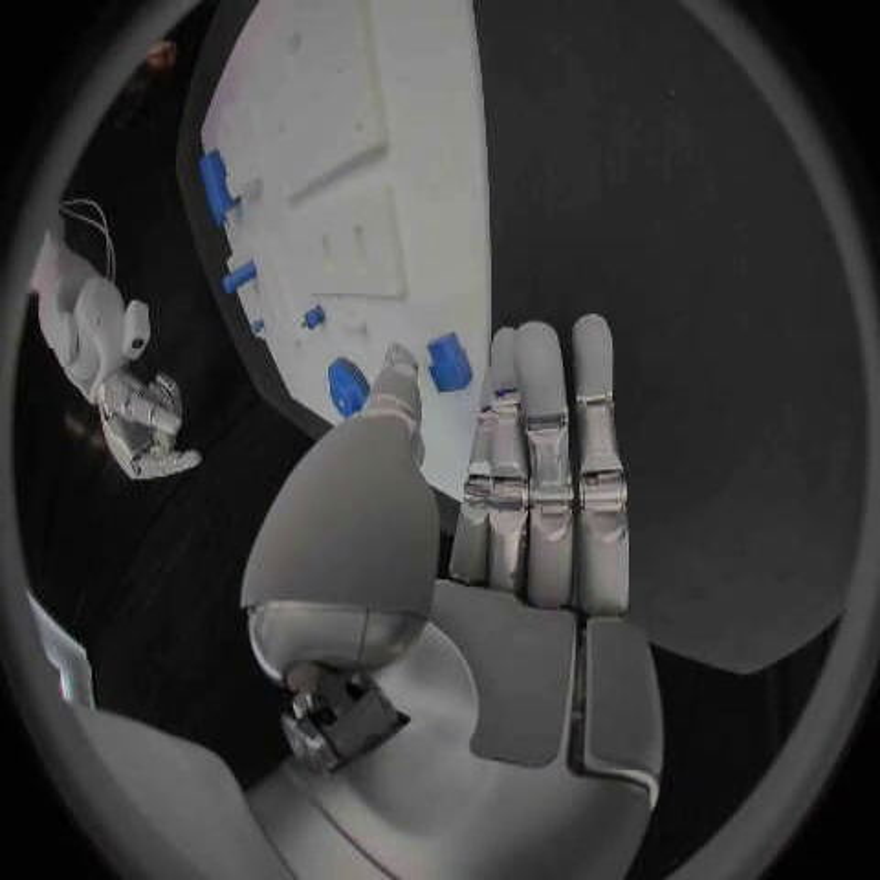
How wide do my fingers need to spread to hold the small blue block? Approximately 2.3 centimetres
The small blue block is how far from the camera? Approximately 14.1 centimetres
